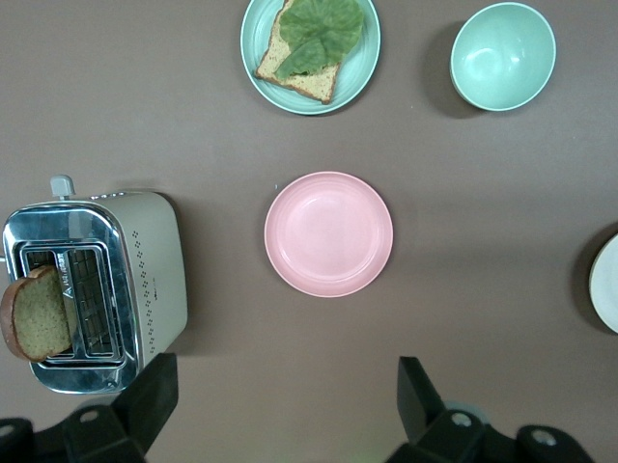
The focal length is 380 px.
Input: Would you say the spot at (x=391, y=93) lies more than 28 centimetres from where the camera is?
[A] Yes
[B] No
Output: [A]
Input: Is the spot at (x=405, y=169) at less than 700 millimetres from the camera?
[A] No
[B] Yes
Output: [B]
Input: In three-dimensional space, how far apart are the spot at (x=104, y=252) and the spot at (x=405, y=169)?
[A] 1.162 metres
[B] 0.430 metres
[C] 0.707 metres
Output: [B]
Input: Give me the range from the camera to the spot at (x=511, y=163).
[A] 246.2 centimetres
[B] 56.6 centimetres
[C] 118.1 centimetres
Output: [B]
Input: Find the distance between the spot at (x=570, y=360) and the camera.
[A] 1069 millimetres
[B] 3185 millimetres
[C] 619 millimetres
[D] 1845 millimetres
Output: [C]
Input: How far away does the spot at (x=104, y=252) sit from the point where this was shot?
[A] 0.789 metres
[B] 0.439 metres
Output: [B]
